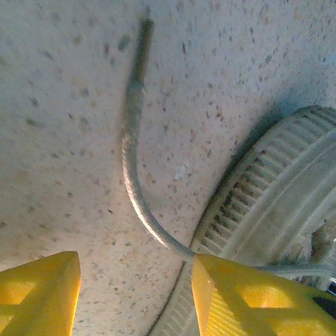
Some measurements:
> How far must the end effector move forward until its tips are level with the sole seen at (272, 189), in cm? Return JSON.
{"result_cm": 4.5}
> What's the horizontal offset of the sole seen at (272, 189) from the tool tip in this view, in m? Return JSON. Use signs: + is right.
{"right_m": 0.066}
